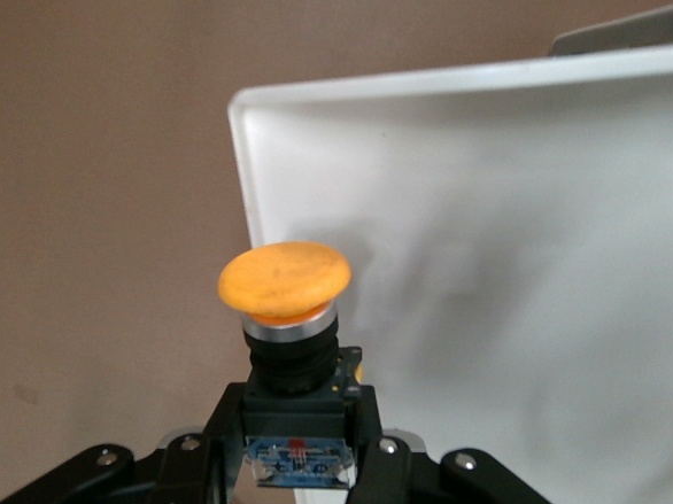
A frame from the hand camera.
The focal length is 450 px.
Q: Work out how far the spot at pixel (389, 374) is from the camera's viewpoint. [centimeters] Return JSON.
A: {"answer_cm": 21.5}
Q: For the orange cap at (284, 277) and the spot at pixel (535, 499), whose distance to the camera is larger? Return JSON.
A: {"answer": "orange cap at (284, 277)"}
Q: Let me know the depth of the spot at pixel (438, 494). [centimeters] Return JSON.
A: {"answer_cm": 10.5}
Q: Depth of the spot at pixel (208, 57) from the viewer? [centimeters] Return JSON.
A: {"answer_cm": 34.4}
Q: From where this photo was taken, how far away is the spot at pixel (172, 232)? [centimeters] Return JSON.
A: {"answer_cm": 40.5}
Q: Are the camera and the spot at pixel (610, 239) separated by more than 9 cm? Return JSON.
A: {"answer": true}
